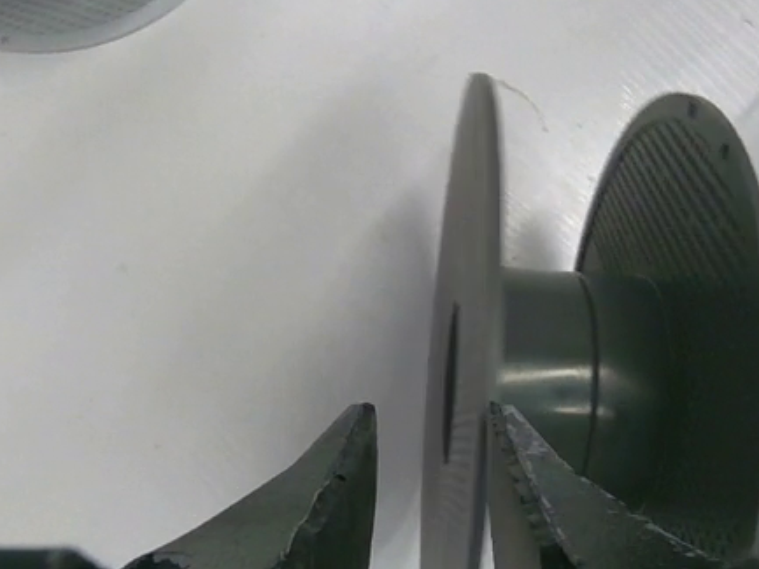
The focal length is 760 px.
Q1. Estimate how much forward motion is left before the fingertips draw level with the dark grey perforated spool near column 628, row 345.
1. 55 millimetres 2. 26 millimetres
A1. 1

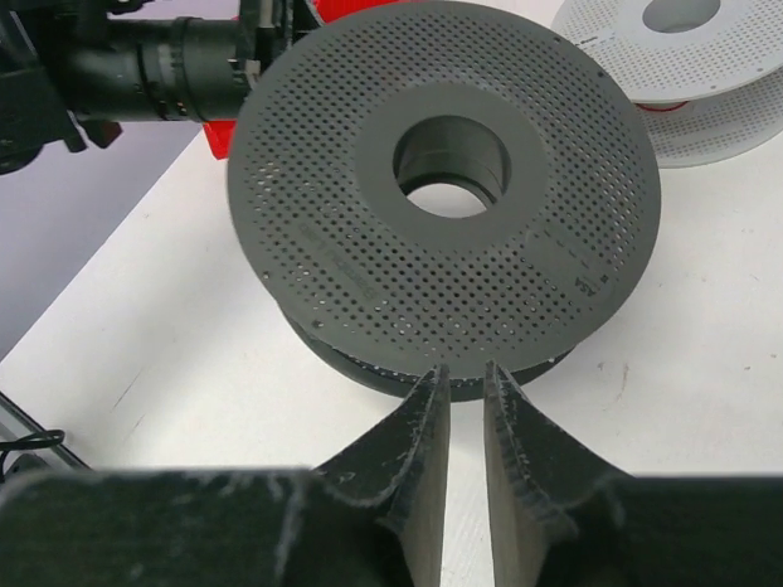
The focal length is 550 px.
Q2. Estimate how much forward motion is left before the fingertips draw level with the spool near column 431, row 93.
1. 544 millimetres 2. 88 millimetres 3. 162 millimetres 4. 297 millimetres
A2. 3

